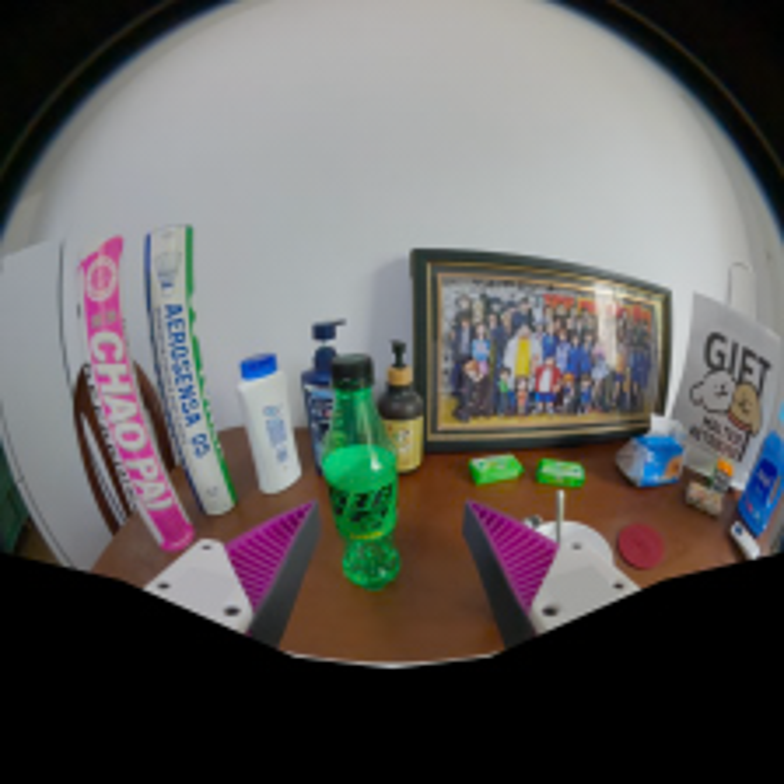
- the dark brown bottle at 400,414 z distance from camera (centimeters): 44.4
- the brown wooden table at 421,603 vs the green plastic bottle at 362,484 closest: green plastic bottle
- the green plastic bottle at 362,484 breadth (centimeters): 5.8
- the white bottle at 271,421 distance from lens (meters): 0.404
